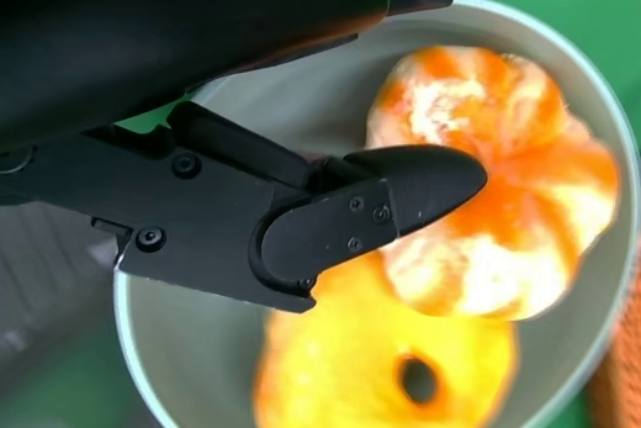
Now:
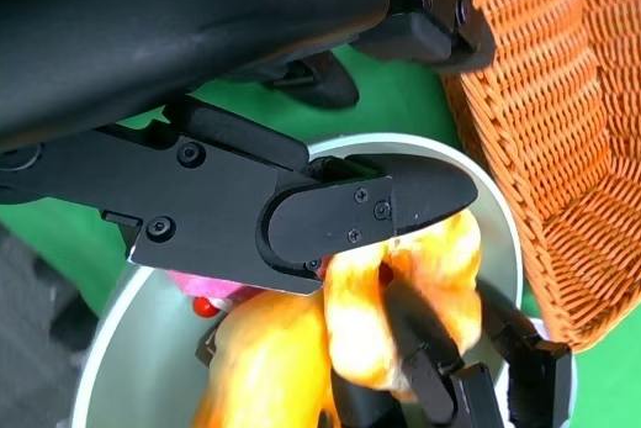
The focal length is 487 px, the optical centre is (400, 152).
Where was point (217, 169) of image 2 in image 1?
on the gripper
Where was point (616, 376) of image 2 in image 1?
out of view
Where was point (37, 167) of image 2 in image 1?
on the gripper
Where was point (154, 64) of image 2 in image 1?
on the gripper
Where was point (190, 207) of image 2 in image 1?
on the gripper
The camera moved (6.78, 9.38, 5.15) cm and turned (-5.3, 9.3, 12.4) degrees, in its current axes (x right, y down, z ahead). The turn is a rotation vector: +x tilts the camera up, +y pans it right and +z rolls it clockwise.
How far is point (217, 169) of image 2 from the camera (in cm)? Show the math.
Same point in image 1: it moves with the camera, so can't triangulate
Depth ≈ 8.8 cm
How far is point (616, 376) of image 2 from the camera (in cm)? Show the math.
Same point in image 1: out of view, so can't triangulate
Depth ≈ 49.6 cm
